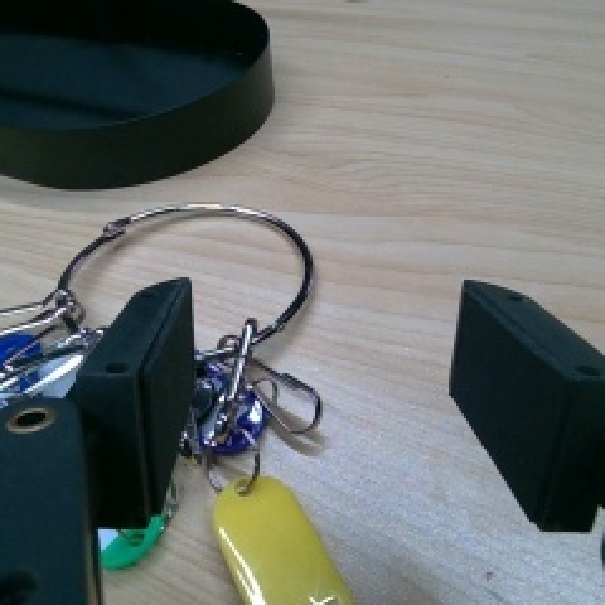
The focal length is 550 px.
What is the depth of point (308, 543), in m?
0.124
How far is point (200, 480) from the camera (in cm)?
14.3
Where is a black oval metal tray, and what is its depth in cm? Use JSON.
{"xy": [69, 94], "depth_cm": 31.2}
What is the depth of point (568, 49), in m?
0.303
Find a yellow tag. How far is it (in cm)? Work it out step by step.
Location: (281, 565)
Edges: (233, 571), (315, 530)
Apparent span = √((315 − 233)² + (571 − 530)²) = 92 px
Real span ≈ 2.0 cm
Depth = focal length × real span / apparent span = 550 × 2.0 / 92 = 12.0 cm
